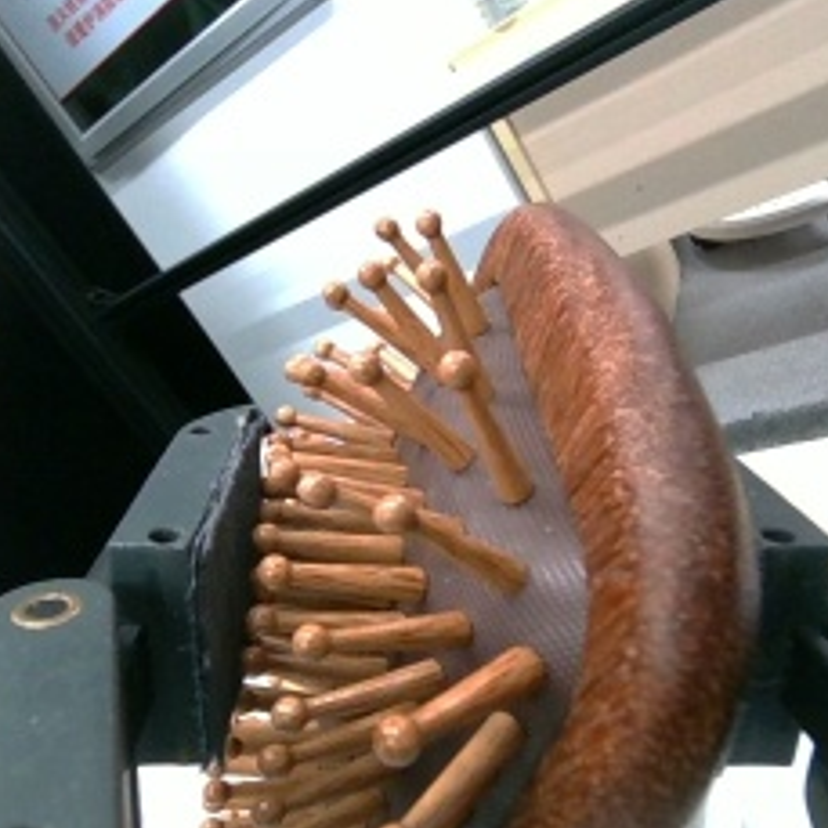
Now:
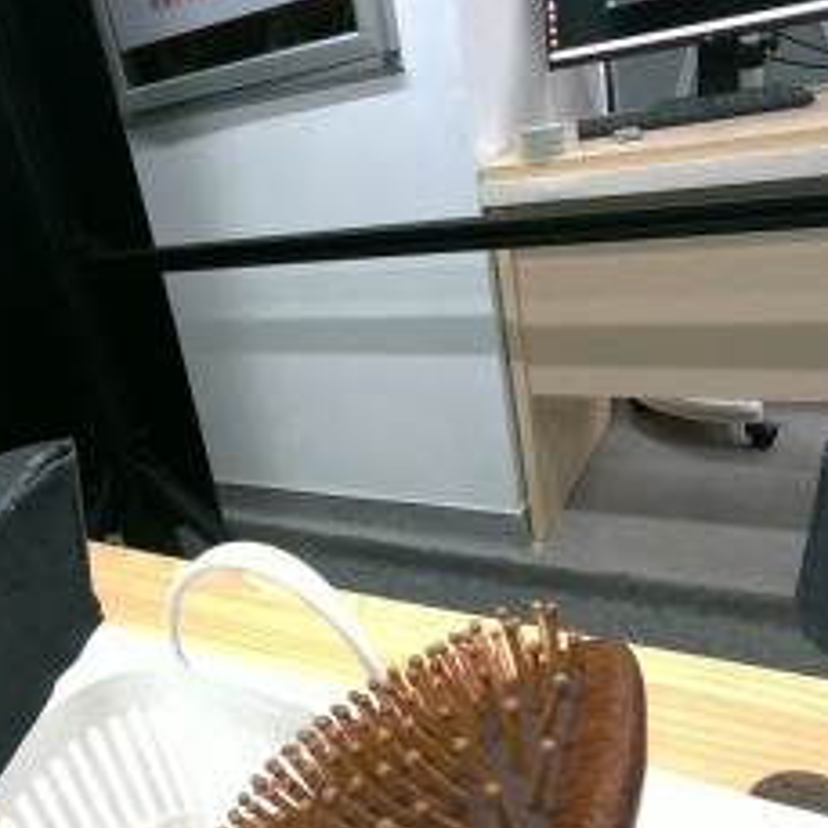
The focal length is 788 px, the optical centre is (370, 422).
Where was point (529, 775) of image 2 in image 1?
moved
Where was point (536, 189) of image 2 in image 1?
[509, 54]
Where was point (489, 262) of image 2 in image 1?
[493, 149]
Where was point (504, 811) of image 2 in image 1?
moved
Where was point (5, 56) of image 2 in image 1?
out of view
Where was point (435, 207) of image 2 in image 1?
[418, 118]
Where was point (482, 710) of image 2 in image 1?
moved
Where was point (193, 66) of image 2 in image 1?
[131, 83]
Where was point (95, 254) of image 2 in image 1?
[111, 302]
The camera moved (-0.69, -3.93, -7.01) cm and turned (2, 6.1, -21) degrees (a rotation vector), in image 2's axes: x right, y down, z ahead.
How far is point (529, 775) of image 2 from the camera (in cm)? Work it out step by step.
In image 1: it moved, so can't triangulate
Estimated depth ~ 14.1 cm
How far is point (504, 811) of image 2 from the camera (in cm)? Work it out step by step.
In image 1: it moved, so can't triangulate
Estimated depth ~ 13.5 cm
